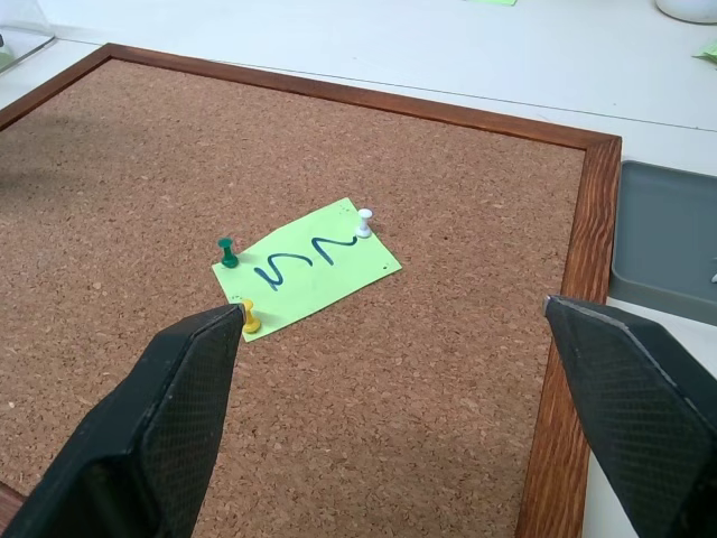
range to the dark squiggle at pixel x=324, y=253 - 21cm.
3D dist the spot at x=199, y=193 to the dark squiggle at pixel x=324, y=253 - 9cm.
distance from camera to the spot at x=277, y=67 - 35cm.
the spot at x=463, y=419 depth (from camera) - 16cm.
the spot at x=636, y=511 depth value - 7cm.
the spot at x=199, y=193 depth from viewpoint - 25cm.
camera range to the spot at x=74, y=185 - 25cm.
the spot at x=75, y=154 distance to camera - 27cm.
